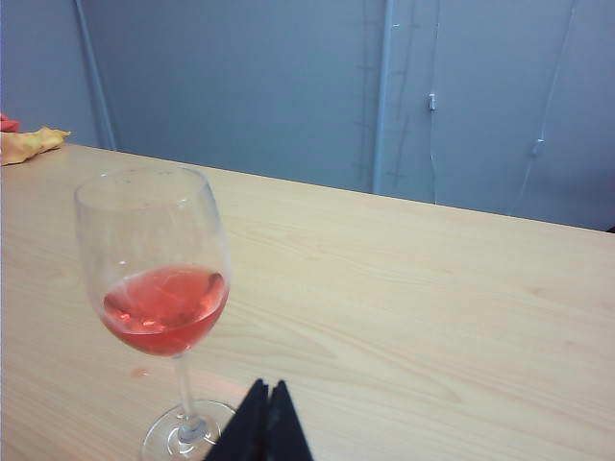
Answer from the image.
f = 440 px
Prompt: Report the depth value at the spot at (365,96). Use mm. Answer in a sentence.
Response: The depth of the spot at (365,96) is 1756 mm.

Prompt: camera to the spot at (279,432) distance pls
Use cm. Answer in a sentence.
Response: In camera coordinates, the spot at (279,432) has a depth of 7.8 cm.

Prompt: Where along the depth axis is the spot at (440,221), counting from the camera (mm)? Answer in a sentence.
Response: Relative to the camera, the spot at (440,221) sits at a depth of 630 mm.

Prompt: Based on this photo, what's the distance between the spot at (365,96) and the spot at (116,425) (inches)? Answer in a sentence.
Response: The distance of the spot at (365,96) from the spot at (116,425) is about 63.7 in.

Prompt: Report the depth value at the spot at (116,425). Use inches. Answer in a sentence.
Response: Along the camera's viewing axis, the spot at (116,425) is 13.1 in out.

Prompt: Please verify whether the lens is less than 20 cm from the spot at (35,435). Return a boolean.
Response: False

